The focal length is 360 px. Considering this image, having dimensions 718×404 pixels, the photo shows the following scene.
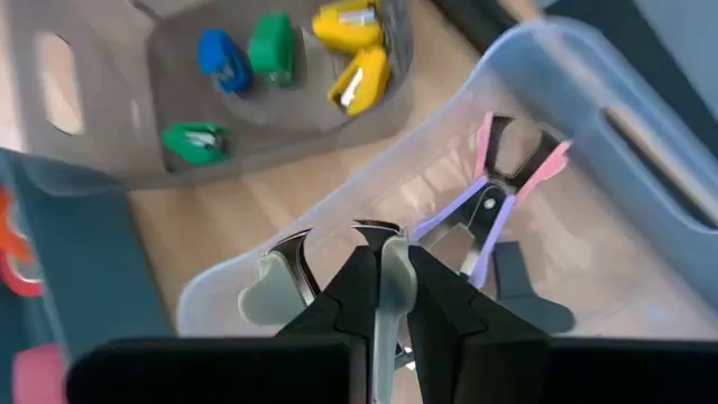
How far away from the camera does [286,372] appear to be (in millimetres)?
34

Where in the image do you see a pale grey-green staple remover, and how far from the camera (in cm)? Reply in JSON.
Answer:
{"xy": [275, 288], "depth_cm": 11.4}

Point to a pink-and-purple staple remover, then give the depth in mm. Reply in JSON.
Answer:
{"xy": [493, 192], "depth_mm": 185}

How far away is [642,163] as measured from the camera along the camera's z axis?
5.44 inches

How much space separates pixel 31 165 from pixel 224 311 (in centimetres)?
14.1

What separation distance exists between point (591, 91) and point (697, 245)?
73 millimetres

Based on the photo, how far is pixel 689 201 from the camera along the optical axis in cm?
13.1

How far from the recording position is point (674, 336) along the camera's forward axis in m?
0.182

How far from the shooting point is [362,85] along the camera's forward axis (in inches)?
8.11

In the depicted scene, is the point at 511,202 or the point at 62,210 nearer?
the point at 511,202

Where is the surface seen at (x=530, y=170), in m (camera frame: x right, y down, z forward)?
(0.088, -0.016, 0.184)

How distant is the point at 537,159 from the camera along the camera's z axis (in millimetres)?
182

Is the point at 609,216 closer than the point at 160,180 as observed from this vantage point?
Yes

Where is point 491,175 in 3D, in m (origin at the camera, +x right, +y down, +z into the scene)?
(0.070, -0.013, 0.190)

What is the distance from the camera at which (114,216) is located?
0.248 m

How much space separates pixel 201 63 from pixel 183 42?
0.054 m

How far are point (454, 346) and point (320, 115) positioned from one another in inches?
7.59

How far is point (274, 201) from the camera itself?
24.0 cm

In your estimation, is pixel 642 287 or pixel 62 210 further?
pixel 62 210
